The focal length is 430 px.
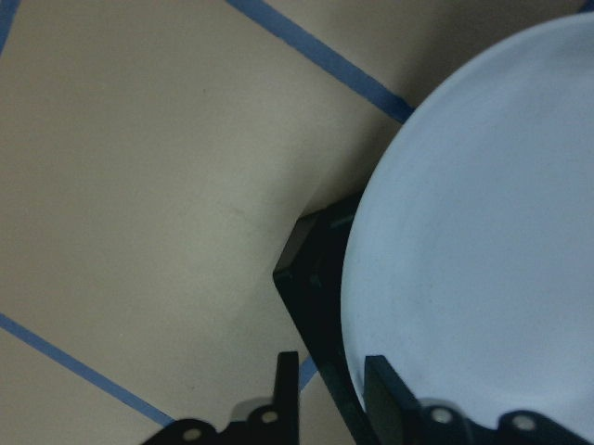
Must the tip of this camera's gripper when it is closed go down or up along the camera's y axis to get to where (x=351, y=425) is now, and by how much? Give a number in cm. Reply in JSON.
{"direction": "down", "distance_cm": 2.0}

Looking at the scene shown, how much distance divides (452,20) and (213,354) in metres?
0.22

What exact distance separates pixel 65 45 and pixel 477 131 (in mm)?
198

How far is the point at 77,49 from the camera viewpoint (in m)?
0.21

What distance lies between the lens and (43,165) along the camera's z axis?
0.23 meters

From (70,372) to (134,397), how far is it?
43mm

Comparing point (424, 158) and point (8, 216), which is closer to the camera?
point (424, 158)

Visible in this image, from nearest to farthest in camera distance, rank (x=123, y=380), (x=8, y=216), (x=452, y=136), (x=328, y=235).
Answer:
1. (x=452, y=136)
2. (x=328, y=235)
3. (x=8, y=216)
4. (x=123, y=380)

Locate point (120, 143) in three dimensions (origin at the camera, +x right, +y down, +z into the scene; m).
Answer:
(-0.094, -0.042, 0.225)

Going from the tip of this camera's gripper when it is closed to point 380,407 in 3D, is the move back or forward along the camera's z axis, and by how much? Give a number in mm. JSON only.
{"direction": "back", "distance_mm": 27}

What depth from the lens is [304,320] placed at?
0.508 ft

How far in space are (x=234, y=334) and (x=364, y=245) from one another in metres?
0.12

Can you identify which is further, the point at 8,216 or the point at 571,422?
the point at 8,216

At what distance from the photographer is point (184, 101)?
0.21 m

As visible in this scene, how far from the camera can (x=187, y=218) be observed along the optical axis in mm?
233

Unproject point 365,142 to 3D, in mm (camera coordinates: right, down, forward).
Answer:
(32, -40, 211)

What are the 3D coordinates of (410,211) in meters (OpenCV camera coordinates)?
(0.045, -0.005, 0.174)

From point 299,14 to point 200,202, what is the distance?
10.5cm

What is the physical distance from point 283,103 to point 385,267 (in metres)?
0.09

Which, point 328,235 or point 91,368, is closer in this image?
point 328,235

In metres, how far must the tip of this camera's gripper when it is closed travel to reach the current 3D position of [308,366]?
0.10

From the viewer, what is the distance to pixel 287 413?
0.12m

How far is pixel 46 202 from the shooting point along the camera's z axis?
0.784 feet

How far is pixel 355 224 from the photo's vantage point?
16.4cm

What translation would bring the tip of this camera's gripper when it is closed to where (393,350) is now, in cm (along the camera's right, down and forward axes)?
(2.7, -0.5, 1.9)

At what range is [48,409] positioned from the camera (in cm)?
28.1

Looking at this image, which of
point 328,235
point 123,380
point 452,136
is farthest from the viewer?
point 123,380
